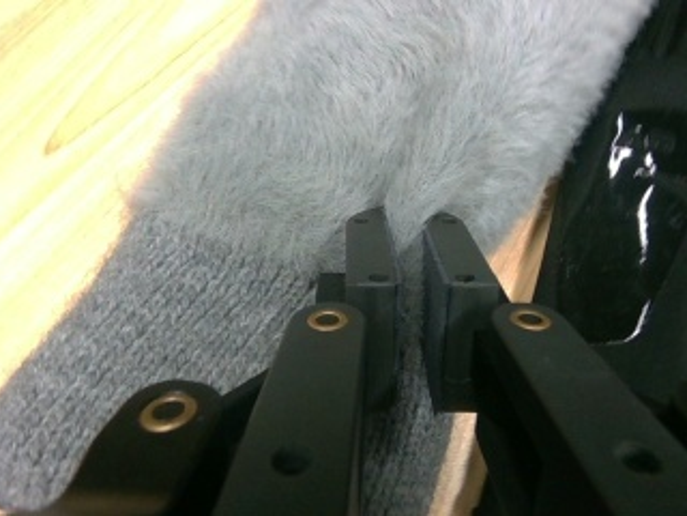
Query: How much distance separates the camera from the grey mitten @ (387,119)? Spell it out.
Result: twelve centimetres
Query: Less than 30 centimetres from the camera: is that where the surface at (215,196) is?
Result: yes
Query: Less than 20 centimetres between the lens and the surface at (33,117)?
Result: yes
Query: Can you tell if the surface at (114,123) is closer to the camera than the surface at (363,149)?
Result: no
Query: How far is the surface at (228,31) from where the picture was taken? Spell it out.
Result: fifteen centimetres
